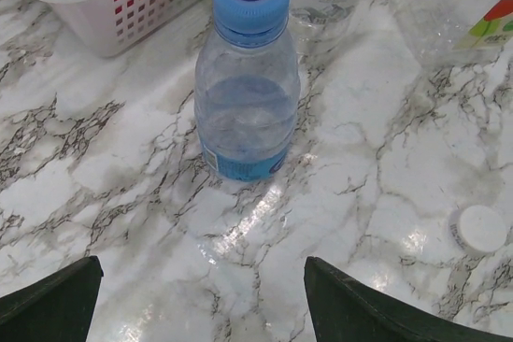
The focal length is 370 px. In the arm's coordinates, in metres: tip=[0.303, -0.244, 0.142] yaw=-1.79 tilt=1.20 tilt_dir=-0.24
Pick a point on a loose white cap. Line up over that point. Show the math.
Loose white cap: pixel (482, 227)
Where the gripper would land: (199, 300)
Gap right in the picture ~ 0.220 m
Gap up in the picture ~ 0.054 m
Picture right, in the arm's axes = (cos(yaw), sin(yaw)) = (cos(-1.79), sin(-1.79)) = (-0.217, -0.976)
Picture up, in the arm's axes = (-sin(yaw), cos(yaw)) = (0.976, -0.217)
Move = gap right * picture right + gap up * picture up = 0.220 * (-0.217, -0.976) + 0.054 * (0.976, -0.217) = (0.005, -0.226) m
Goal = tip + move = (0.303, -0.244) + (0.005, -0.226) = (0.308, -0.470) m
Length of the move = sqrt(0.005**2 + (-0.226)**2) = 0.226 m
Lined up to begin with (within 0.02 m)? 0.226 >= 0.02, so no
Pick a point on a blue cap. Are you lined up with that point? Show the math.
Blue cap: pixel (249, 10)
Where the gripper would land: (199, 300)
Gap right in the picture ~ 0.017 m
Gap up in the picture ~ 0.091 m
Picture right, in the arm's axes = (cos(yaw), sin(yaw)) = (cos(-1.79), sin(-1.79)) = (-0.217, -0.976)
Picture up, in the arm's axes = (-sin(yaw), cos(yaw)) = (0.976, -0.217)
Move = gap right * picture right + gap up * picture up = 0.017 * (-0.217, -0.976) + 0.091 * (0.976, -0.217) = (0.085, -0.036) m
Goal = tip + move = (0.303, -0.244) + (0.085, -0.036) = (0.388, -0.280) m
Length of the move = sqrt(0.085**2 + (-0.036)**2) = 0.092 m
Lined up (within 0.02 m)? 0.092 >= 0.02, so no
